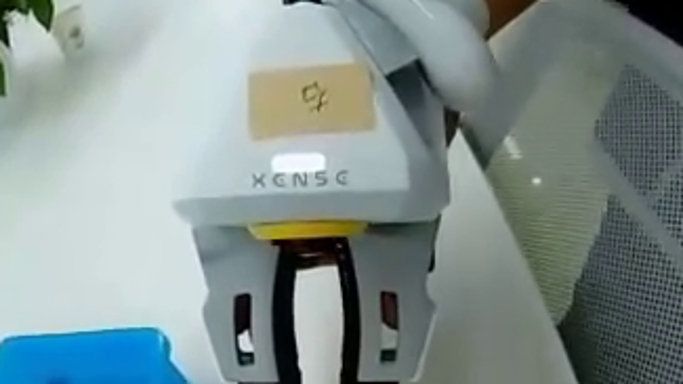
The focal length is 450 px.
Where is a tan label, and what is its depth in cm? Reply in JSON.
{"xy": [309, 99], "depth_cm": 8.1}
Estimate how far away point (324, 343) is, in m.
0.260
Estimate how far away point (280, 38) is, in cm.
8.4
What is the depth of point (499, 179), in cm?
38.3
